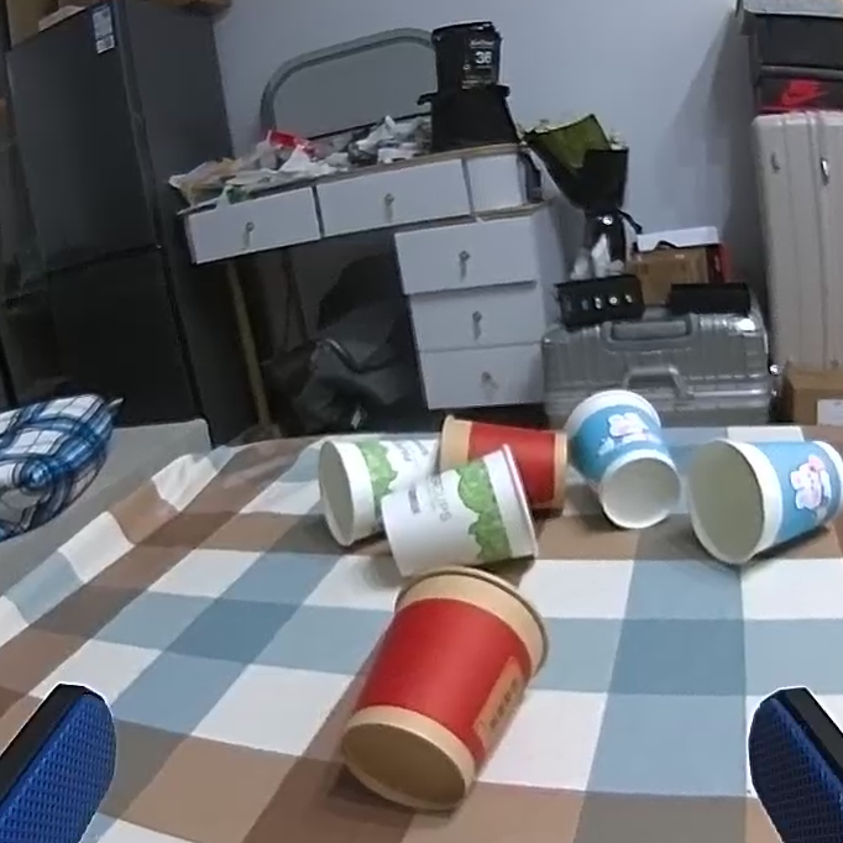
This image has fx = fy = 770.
Prompt: Guess the length of the red cup located at column 465, row 642. Measure in m. Round it. Digits only.
Response: 0.10

Prompt: Is the width of the red cup located at column 465, row 642 above 0.14 metres?
Response: no

Prompt: From the camera, how far is the plaid cloth located at column 32, row 457? Measure in m. Round it. Digits only.
Response: 0.50

Prompt: Which of the two, the blue cup located at column 754, row 497 or the red cup located at column 465, row 642, is further from the camera?
Response: blue cup

